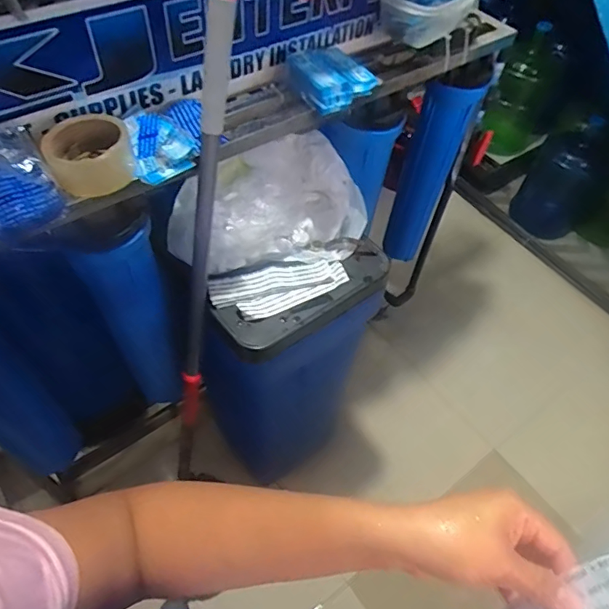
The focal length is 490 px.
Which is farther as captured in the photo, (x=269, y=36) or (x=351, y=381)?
(x=351, y=381)

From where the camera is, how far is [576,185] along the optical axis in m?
1.827

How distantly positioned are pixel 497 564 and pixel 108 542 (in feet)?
0.852

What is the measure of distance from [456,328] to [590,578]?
1549mm

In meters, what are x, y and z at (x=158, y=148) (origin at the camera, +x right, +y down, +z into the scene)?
(-0.178, -0.191, 0.597)

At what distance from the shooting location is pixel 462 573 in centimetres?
30.4

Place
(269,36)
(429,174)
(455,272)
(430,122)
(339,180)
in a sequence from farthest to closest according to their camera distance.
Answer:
(455,272) > (429,174) > (430,122) > (339,180) > (269,36)

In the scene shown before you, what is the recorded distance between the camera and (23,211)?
528 mm

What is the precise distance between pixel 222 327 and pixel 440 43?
58.2 cm

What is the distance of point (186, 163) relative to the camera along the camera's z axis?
620 millimetres

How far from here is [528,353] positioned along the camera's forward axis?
1726 mm

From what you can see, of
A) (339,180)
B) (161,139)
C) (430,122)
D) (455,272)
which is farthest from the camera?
(455,272)

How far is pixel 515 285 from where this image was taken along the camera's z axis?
1862 millimetres

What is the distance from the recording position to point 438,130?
0.975 meters

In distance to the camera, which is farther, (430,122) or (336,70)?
(430,122)

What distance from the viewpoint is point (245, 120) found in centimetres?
70.9

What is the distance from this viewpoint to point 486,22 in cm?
89.9

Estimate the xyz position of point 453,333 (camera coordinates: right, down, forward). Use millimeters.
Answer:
(541, 107, 1776)

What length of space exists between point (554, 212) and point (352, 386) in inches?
43.18

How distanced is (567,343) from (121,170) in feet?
5.364

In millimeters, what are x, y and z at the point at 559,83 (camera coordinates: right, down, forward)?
(990, -857, 1896)

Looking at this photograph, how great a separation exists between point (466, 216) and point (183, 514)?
1.778 m

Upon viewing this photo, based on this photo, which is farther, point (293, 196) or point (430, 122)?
point (430, 122)
